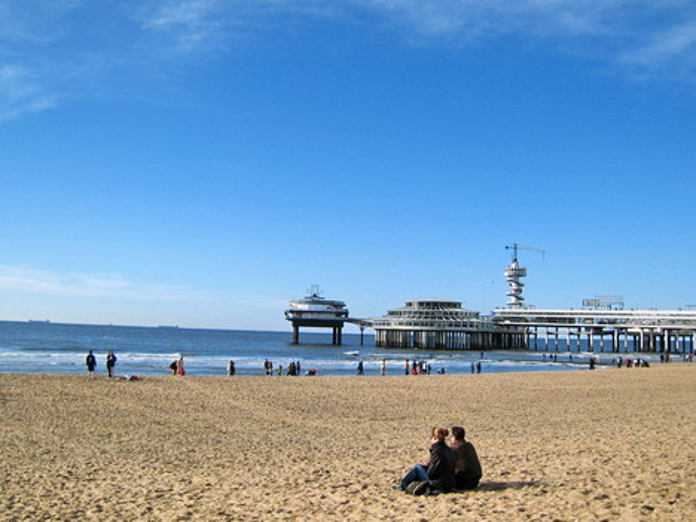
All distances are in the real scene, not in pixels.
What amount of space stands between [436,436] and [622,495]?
226 cm

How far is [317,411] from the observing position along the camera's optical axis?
20.3 meters

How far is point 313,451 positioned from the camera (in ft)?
42.0

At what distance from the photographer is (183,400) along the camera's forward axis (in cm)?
2211

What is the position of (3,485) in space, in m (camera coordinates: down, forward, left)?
(3.10, 9.44, 4.75)

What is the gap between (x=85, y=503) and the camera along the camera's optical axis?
8.51 m

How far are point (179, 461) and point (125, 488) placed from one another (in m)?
2.24

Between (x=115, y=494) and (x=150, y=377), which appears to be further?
(x=150, y=377)

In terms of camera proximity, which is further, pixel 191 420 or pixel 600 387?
pixel 600 387

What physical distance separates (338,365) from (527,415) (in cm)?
3767

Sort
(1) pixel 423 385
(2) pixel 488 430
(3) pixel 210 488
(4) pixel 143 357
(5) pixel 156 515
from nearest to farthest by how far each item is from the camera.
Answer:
(5) pixel 156 515
(3) pixel 210 488
(2) pixel 488 430
(1) pixel 423 385
(4) pixel 143 357

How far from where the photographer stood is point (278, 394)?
24936mm

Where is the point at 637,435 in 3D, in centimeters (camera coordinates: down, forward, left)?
(333, 1356, -552)

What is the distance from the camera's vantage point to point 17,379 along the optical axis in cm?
2704

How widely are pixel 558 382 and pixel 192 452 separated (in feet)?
81.3

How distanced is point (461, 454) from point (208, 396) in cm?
1636

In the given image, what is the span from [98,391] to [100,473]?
1456cm

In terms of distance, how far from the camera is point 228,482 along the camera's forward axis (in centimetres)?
978

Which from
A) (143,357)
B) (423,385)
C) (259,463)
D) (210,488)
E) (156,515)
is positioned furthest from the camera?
(143,357)

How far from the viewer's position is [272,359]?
2652 inches

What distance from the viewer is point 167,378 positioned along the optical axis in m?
30.4

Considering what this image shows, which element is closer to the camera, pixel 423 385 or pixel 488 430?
pixel 488 430

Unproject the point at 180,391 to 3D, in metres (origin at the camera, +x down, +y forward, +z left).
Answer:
(4.76, 24.95, 6.09)
